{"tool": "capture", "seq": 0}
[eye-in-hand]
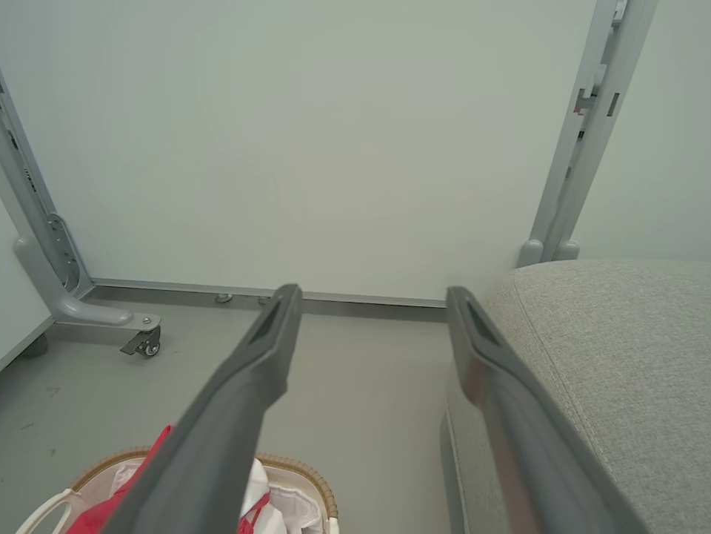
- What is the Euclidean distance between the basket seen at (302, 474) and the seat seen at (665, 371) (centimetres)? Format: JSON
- {"value_cm": 35.8}
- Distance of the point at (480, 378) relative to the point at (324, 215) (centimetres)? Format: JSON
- {"value_cm": 63.5}
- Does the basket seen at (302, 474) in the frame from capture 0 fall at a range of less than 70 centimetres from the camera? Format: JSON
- {"value": true}
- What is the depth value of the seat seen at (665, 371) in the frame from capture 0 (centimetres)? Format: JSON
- {"value_cm": 26.6}
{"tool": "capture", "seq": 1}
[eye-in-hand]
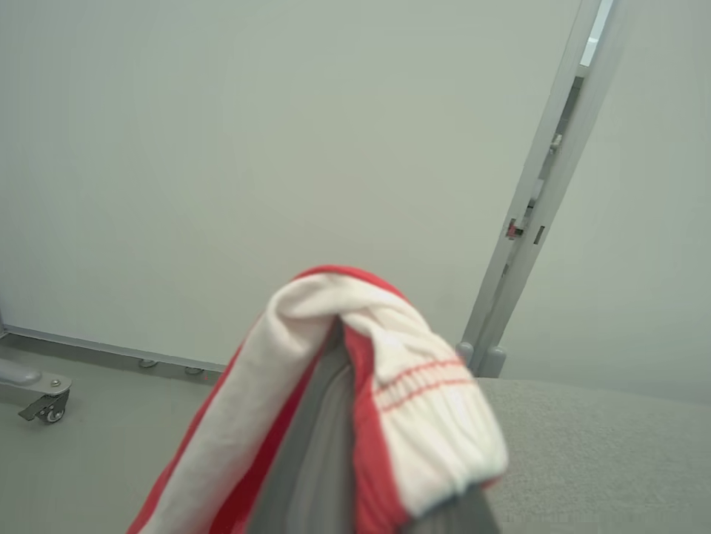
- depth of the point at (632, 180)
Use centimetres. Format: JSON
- {"value_cm": 60.0}
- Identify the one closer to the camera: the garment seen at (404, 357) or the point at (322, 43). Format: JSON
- {"value": "garment seen at (404, 357)"}
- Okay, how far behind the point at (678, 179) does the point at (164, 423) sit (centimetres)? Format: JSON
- {"value_cm": 10.4}
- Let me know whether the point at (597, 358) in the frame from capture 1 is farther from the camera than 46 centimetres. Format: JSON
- {"value": true}
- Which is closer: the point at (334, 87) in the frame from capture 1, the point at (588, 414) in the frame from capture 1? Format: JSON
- {"value": "point at (588, 414) in the frame from capture 1"}
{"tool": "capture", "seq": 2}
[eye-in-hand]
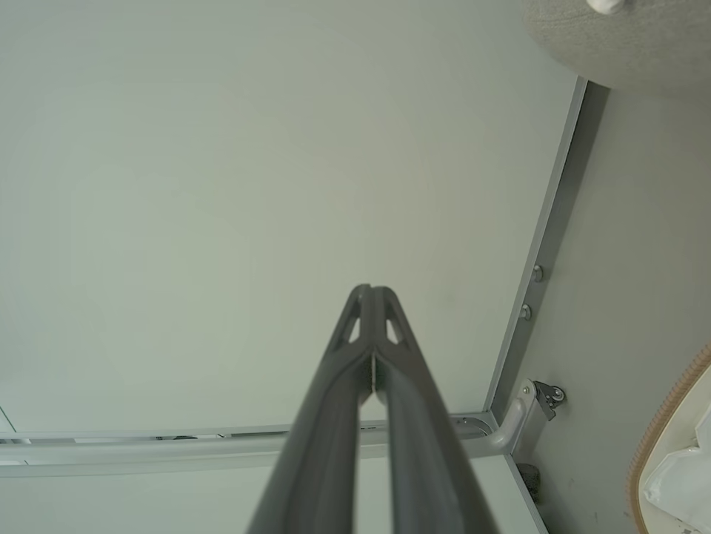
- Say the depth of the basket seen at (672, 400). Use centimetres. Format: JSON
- {"value_cm": 34.6}
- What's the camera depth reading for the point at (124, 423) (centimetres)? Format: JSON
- {"value_cm": 86.0}
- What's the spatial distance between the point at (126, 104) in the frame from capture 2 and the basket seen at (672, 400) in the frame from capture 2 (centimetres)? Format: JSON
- {"value_cm": 79.6}
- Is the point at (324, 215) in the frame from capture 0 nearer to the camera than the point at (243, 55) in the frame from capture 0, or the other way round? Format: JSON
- {"value": "point at (243, 55) in the frame from capture 0"}
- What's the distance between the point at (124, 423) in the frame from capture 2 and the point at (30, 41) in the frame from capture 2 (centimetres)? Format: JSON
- {"value_cm": 79.3}
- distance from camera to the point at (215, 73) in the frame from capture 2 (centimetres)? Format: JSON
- {"value_cm": 54.1}
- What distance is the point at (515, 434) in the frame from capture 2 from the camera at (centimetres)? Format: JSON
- {"value_cm": 77.5}
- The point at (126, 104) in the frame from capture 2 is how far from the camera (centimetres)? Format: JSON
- {"value_cm": 55.0}
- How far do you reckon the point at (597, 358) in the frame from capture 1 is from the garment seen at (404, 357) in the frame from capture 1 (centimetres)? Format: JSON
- {"value_cm": 84.8}
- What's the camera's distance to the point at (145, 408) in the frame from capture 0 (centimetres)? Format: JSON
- {"value_cm": 63.2}
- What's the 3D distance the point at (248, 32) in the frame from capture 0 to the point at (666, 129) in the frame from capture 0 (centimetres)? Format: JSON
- {"value_cm": 68.2}
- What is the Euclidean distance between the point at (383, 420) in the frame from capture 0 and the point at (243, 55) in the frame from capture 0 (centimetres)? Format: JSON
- {"value_cm": 63.6}
